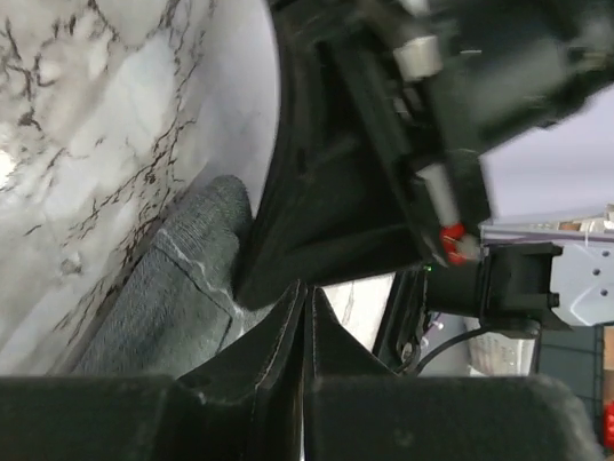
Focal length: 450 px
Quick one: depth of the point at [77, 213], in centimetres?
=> 13.6 cm
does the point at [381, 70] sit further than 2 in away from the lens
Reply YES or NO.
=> YES
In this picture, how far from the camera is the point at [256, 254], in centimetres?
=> 17.2 cm
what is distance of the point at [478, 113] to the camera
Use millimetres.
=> 129 mm
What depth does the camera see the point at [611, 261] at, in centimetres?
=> 35.4 cm
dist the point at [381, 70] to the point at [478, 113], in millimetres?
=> 35 mm
